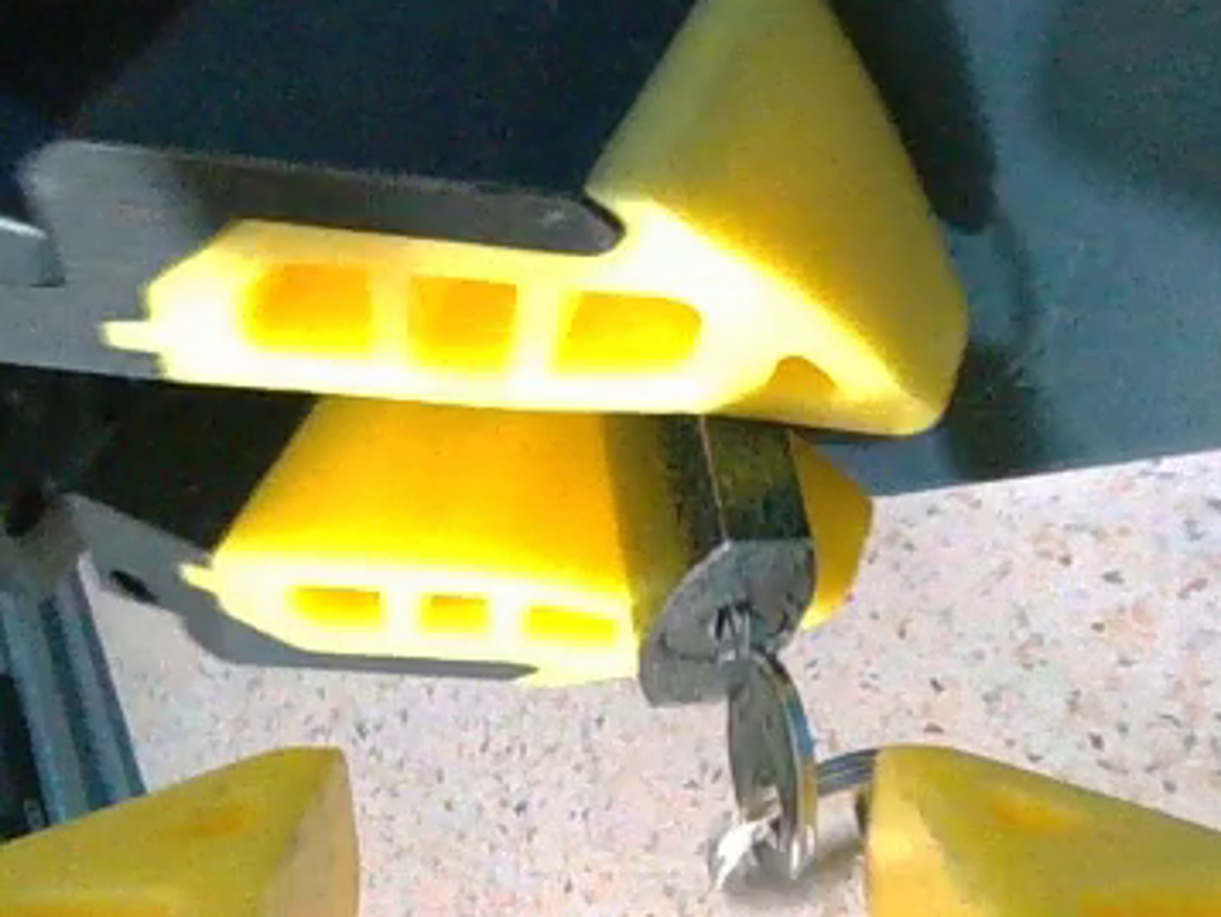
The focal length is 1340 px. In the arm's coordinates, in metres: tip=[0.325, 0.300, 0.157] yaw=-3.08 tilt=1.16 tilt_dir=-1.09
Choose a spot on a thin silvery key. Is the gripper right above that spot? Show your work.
Thin silvery key: pixel (764, 757)
Going straight down, the gripper lands at: (775, 848)
Offset right in the picture ≈ -0.001 m
Offset up in the picture ≈ 0.007 m
Picture right, in the arm's axes = (cos(yaw), sin(yaw)) = (cos(-3.08), sin(-3.08)) = (-0.998, -0.062)
Picture up, in the arm's axes = (-sin(yaw), cos(yaw)) = (0.062, -0.998)
Move = offset right × picture right + offset up × picture up = -0.001 × (-0.998, -0.062) + 0.007 × (0.062, -0.998) = (0.001, -0.007) m
Target = tip + move = (0.325, 0.300) + (0.001, -0.007) = (0.326, 0.293) m
Length of the move = √(0.001² + (-0.007)²) = 0.007 m
Lined up (within 0.02 m)? 0.007 < 0.02, so yes
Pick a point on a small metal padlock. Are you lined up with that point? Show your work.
Small metal padlock: pixel (696, 504)
Going straight down, the gripper lands at: (775, 848)
Offset right in the picture ≈ 0.004 m
Offset up in the picture ≈ 0.025 m
Picture right, in the arm's axes = (cos(yaw), sin(yaw)) = (cos(-3.08), sin(-3.08)) = (-0.998, -0.062)
Picture up, in the arm's axes = (-sin(yaw), cos(yaw)) = (0.062, -0.998)
Move = offset right × picture right + offset up × picture up = 0.004 × (-0.998, -0.062) + 0.025 × (0.062, -0.998) = (-0.002, -0.025) m
Target = tip + move = (0.325, 0.300) + (-0.002, -0.025) = (0.323, 0.275) m
Length of the move = √((-0.002)² + (-0.025)²) = 0.025 m
Lined up (within 0.02 m)? 0.025 ≥ 0.02, so no
